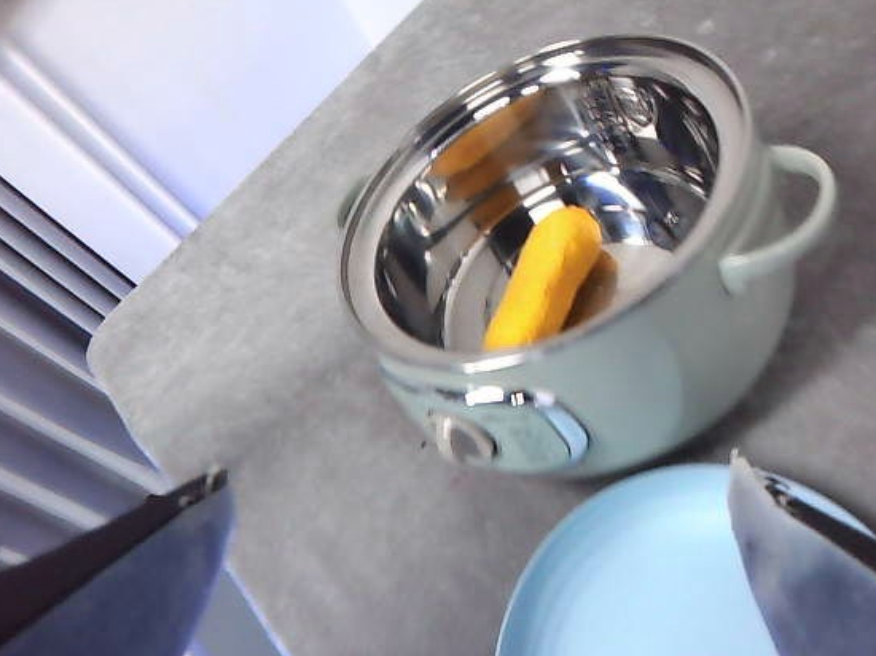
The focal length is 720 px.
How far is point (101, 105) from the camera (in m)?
1.261
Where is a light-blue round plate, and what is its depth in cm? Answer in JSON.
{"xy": [634, 639], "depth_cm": 35.7}
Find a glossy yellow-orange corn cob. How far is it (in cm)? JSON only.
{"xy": [547, 277], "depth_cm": 41.6}
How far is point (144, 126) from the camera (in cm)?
131.3
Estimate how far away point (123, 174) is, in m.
1.332
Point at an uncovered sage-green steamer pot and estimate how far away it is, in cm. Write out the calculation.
Location: (634, 376)
Edge pixels: (416, 424), (745, 95)
Apparent span = sqrt((745 - 416)^2 + (424 - 95)^2) = 465 px
Real span ≈ 23.0 cm
Distance = focal length * real span / apparent span = 720 * 23.0 / 465 = 35.6 cm
